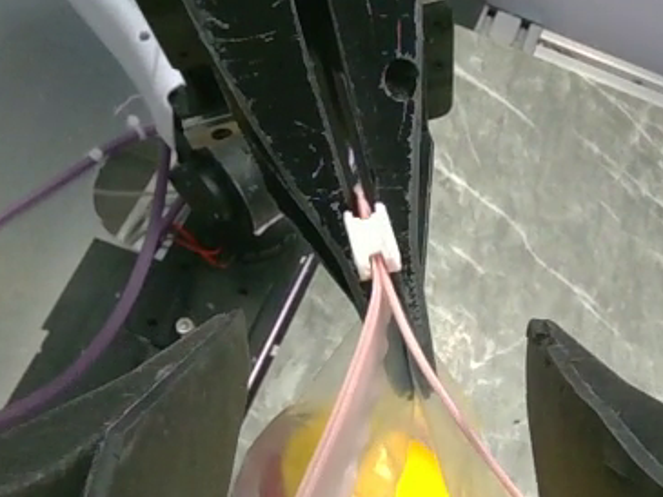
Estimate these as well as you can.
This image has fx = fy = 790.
How much distance separates the camera from the spot at (640, 485)? Answer in cm. Just the number.
7.3
Compute the depth of the spot at (335, 180) in camera coordinates. Answer in cm. Just the number.
18.2
Check whether the spot at (362, 144) lies at a greater depth than the spot at (4, 445). True or false?
True.
Depth check: which is nearer the camera, the spot at (148, 347) or the spot at (189, 175)?
spot at (189, 175)
Please report the distance between the lens and the spot at (493, 325). Answer in cm. Just the number.
51.2
Distance, the spot at (189, 175) to the spot at (493, 325)? Answer in cm. Just the number.
22.3
I'd like to know the distance between the spot at (640, 485) and the spot at (335, 180). Answer in cm. Just the number.
11.9
